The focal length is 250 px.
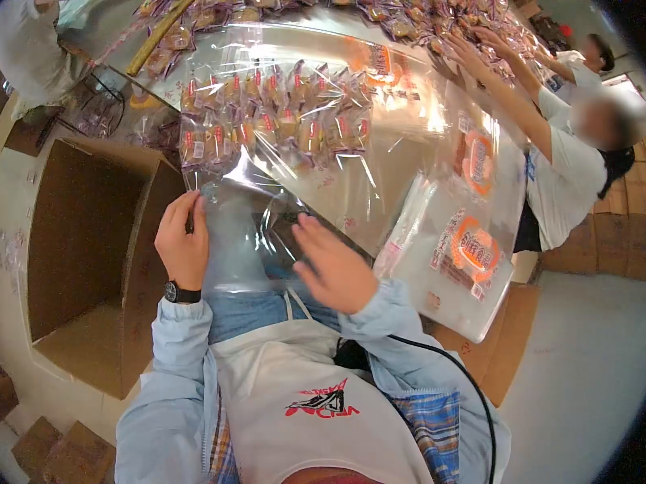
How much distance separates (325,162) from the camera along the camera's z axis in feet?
1.434

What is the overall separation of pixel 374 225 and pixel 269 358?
12.37 inches

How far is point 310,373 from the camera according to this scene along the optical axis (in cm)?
36.2

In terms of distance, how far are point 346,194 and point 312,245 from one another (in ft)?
0.499

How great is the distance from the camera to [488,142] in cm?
57.0

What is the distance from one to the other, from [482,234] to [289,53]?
59.2cm

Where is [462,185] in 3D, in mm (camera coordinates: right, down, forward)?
(352, -139, 540)

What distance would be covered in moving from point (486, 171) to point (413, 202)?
322 mm

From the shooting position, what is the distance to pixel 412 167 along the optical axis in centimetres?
49.2

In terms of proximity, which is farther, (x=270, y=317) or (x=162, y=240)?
(x=270, y=317)

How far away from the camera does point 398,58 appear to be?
47.4 centimetres

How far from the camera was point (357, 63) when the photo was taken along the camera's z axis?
453 mm

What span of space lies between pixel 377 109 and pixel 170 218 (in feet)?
1.460

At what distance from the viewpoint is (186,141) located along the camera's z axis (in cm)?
32.1

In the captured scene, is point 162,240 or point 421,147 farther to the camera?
point 421,147

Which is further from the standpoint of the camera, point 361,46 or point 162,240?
point 361,46

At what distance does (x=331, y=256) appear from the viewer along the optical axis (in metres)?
0.332

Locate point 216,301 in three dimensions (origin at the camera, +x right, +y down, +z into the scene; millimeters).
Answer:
(-198, 112, 425)

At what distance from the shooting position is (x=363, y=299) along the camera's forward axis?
0.308 metres

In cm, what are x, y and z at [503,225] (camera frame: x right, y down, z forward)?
(54.3, -4.6, 59.9)

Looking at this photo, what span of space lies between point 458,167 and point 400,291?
399mm
